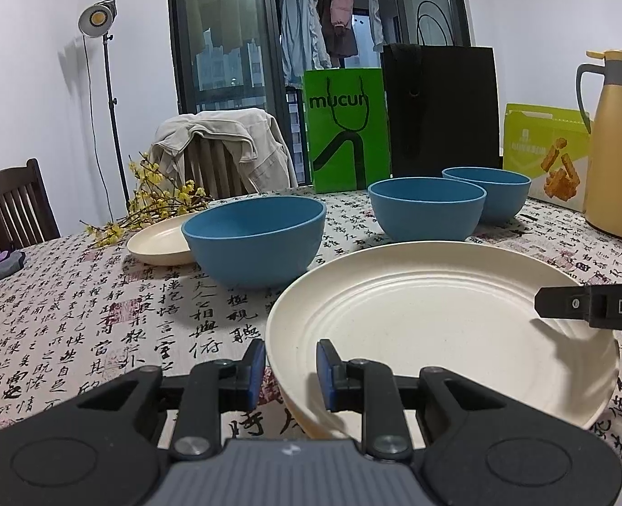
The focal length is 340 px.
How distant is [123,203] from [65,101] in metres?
0.693

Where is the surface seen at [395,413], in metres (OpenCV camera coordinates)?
(0.020, 0.037, 0.071)

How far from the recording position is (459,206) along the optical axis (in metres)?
0.340

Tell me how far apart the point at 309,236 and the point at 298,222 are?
0.085 m

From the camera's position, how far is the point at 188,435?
0.193ft

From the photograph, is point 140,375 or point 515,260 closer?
point 140,375

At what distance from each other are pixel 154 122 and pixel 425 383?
2.033m

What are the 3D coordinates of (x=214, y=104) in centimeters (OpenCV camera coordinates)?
(-61.9, -97.1, 200.0)

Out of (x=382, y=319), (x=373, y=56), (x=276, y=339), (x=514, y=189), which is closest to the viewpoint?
(x=276, y=339)

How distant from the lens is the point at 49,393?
19.8 centimetres

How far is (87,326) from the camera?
0.296m

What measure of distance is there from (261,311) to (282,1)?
307.6cm

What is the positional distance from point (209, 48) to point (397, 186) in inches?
78.97

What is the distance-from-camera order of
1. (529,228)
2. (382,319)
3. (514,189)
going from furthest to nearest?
1. (529,228)
2. (514,189)
3. (382,319)

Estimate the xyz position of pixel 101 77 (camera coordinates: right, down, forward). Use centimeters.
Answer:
(-112.1, -96.5, 140.5)

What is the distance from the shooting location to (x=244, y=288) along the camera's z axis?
0.329 m

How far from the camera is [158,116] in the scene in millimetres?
1725

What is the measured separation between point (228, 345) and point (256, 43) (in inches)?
88.26

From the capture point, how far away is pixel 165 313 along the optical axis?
0.316 meters

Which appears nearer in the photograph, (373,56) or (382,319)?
(382,319)

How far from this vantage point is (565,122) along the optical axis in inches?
19.64

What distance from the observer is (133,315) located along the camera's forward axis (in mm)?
314

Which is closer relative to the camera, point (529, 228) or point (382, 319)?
point (382, 319)
